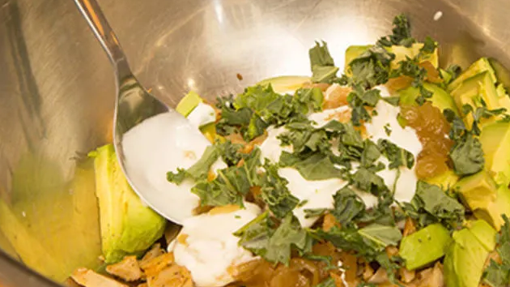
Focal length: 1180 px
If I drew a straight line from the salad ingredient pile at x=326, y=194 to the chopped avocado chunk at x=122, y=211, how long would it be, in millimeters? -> Straight line: 64 mm.
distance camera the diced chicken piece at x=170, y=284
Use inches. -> That's 14 in.
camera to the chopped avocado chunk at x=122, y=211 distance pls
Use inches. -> The camera is 14 in from the chopped avocado chunk at x=122, y=211.
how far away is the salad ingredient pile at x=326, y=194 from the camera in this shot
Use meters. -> It's roughly 0.36 m from the lens.
